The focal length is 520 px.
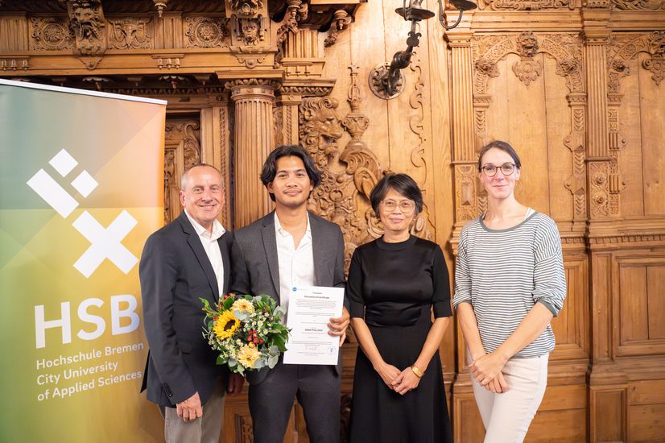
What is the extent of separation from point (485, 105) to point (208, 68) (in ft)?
6.38

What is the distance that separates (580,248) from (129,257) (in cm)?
309

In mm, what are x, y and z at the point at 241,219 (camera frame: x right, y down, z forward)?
(-585, -13, 3318)

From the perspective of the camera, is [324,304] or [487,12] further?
[487,12]

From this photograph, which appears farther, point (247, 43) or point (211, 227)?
point (247, 43)

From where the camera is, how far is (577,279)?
12.6ft

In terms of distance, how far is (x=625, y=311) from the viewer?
12.7ft

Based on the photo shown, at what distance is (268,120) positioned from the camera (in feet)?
10.9

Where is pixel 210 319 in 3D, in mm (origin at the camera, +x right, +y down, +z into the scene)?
(-575, 461, 2443)

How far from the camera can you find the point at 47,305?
2.51 m

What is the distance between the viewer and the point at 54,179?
254 cm

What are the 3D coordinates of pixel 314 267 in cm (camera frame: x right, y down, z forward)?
(-9, 23, 260)

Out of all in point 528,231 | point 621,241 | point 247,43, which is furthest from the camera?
point 621,241

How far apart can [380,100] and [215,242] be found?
1728 millimetres

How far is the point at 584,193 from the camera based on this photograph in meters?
3.83

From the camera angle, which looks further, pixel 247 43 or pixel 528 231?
pixel 247 43

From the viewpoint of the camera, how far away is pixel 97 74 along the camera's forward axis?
127 inches

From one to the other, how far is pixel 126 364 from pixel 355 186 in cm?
184

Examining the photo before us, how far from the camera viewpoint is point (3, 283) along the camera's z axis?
239 centimetres

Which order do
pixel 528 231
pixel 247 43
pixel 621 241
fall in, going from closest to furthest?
pixel 528 231 → pixel 247 43 → pixel 621 241

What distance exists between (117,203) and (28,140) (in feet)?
1.67

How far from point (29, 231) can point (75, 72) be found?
1.25m

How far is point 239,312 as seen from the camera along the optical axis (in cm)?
223
